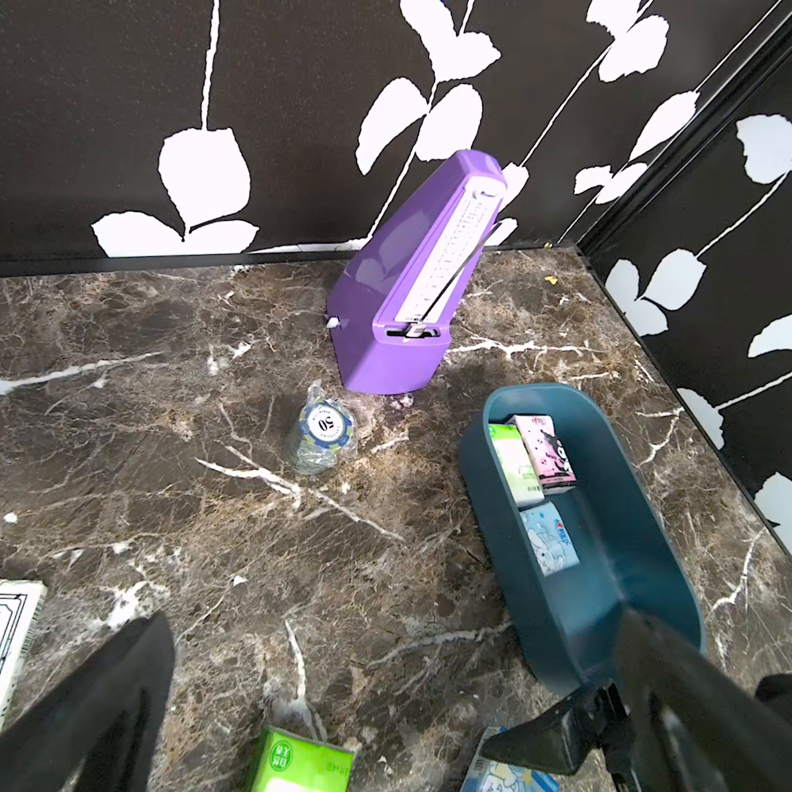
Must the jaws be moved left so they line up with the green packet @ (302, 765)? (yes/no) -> yes
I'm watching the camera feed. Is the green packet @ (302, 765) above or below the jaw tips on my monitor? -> below
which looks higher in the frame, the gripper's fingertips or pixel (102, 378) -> pixel (102, 378)
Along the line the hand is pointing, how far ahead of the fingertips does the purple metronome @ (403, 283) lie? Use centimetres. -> 28.5 cm
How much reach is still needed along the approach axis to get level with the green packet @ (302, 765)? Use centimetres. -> 6.7 cm
